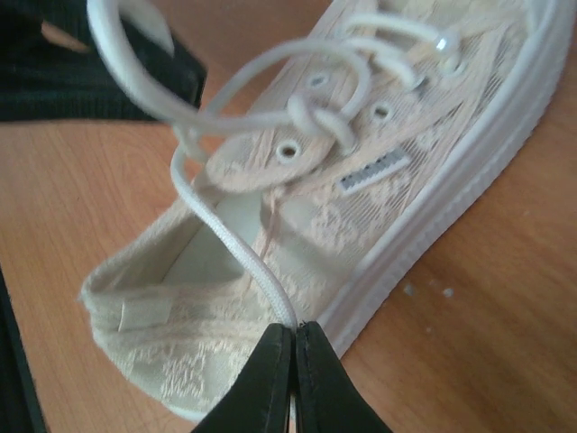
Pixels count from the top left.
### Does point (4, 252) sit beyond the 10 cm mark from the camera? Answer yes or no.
Yes.

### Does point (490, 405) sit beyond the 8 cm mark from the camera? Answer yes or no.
Yes.

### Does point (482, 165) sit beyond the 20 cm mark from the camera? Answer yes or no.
No.

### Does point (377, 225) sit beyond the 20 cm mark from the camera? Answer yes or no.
No.

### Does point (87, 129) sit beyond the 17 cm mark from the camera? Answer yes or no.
Yes.

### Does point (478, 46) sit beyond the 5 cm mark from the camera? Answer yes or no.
Yes.

